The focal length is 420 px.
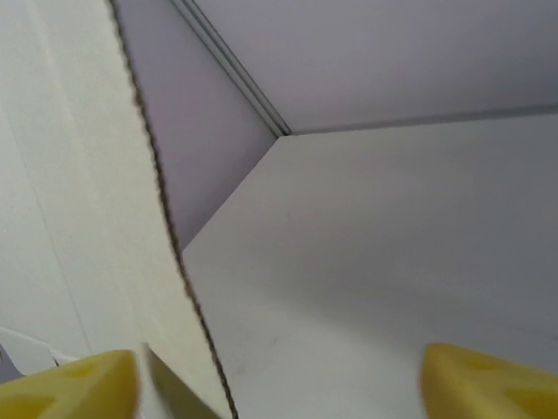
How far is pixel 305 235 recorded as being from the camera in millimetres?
604

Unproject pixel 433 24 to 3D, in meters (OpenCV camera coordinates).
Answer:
(0.188, -0.225, 0.506)

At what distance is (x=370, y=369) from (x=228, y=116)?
24.68 inches

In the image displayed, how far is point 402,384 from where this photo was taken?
366mm

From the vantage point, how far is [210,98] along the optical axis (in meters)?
0.853

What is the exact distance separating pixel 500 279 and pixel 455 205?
11.5 centimetres

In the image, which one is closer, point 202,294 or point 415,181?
point 415,181

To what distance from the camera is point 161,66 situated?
78.5 centimetres

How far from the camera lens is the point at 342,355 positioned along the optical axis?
423 mm

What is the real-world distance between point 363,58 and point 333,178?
0.608ft

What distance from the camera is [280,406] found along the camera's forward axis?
1.398ft

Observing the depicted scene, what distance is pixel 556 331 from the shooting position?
1.054ft

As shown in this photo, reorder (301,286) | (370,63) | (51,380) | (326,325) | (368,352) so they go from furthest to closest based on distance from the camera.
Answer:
(370,63), (301,286), (326,325), (368,352), (51,380)

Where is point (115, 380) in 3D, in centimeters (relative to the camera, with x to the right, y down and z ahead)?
(-3.3, 3.4, 8.3)

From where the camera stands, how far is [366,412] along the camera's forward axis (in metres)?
0.367

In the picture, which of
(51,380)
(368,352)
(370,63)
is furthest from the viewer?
(370,63)

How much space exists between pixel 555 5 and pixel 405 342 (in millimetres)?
359

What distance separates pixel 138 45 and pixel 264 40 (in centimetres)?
23.2

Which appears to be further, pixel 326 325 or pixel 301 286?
pixel 301 286

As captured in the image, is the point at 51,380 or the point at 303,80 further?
the point at 303,80

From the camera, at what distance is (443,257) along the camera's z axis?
43.1cm

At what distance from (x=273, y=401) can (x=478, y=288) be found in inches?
9.14

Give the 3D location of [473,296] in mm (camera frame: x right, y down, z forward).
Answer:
(177, 79, 382)
